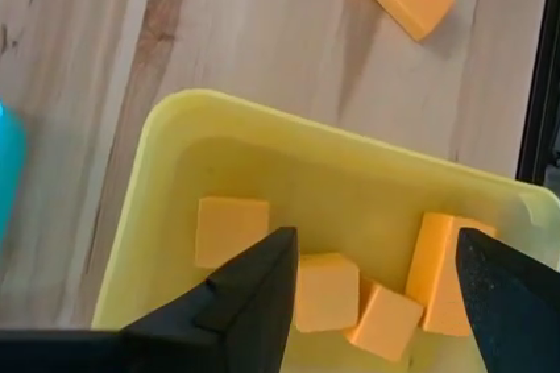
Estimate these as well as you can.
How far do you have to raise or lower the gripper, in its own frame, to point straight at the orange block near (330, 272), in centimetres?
down by 5.7 cm

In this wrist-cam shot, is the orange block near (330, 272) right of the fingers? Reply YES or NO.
NO

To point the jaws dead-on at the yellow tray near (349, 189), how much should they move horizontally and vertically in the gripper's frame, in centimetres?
left by 0.8 cm, then down by 3.3 cm

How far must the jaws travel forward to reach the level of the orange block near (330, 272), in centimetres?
about 7.9 cm

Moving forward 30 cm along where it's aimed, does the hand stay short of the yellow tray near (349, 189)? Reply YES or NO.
NO

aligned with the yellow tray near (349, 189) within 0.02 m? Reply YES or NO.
NO

